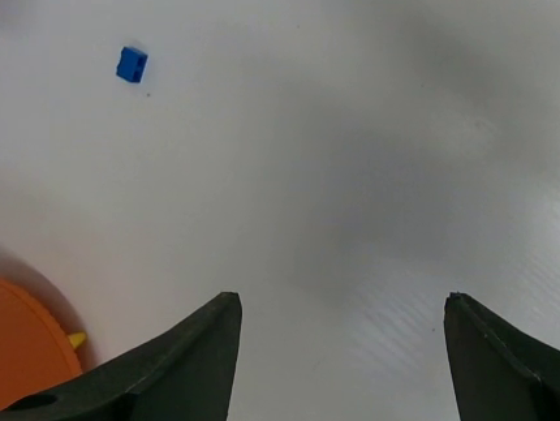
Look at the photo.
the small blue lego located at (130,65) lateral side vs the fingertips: Left
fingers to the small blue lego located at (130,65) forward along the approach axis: 154 millimeters
